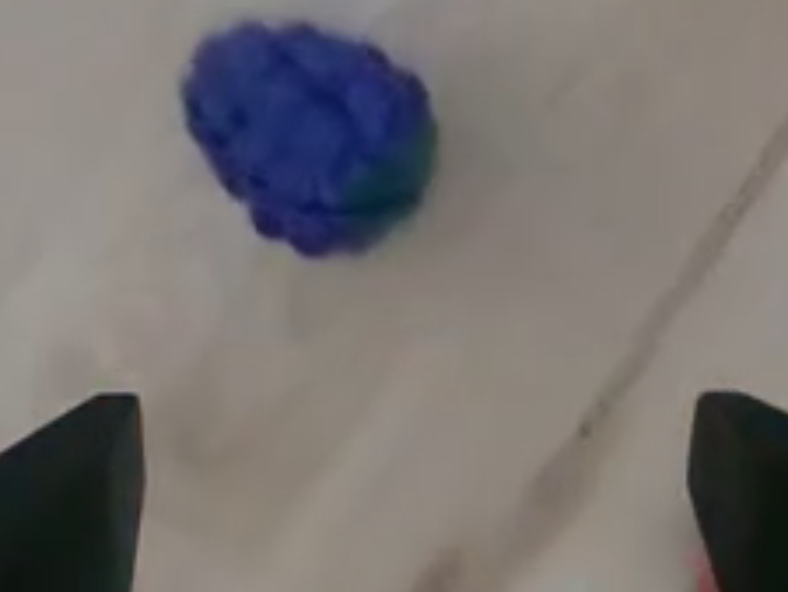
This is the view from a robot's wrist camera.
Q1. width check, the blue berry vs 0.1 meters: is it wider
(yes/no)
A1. No

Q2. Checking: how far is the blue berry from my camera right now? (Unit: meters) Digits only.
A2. 0.239

